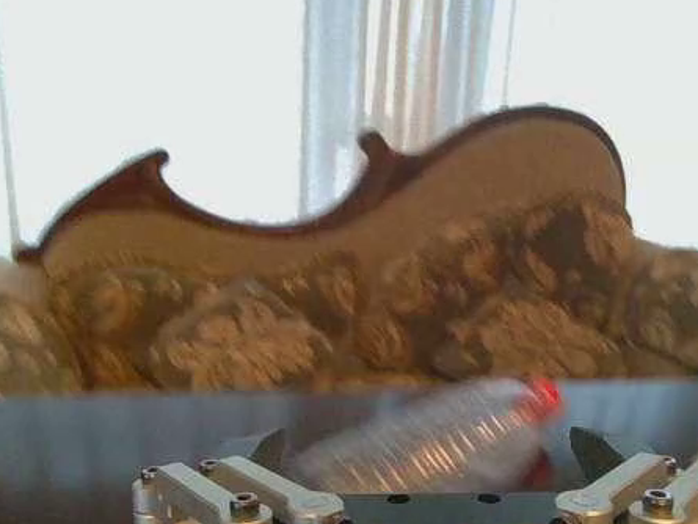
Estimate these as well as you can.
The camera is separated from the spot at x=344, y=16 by 2.18 metres.
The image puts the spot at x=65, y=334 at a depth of 1.37 metres.
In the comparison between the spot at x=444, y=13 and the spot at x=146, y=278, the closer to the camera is the spot at x=146, y=278.
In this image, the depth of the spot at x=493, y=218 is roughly 1.56 metres.
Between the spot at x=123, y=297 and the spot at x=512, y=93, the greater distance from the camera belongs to the spot at x=512, y=93.
